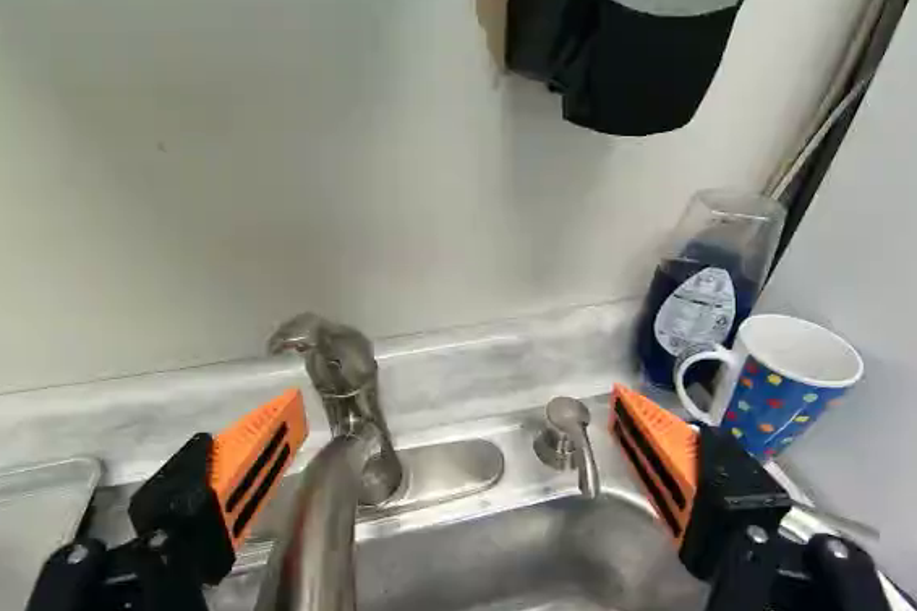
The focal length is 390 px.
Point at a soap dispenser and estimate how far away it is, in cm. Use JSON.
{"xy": [640, 25], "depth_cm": 19.8}
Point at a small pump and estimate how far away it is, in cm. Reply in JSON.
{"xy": [569, 438], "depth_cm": 37.5}
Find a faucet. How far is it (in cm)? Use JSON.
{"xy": [319, 551], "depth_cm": 15.0}
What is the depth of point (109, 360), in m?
0.355
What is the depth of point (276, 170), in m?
0.292
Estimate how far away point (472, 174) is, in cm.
32.7
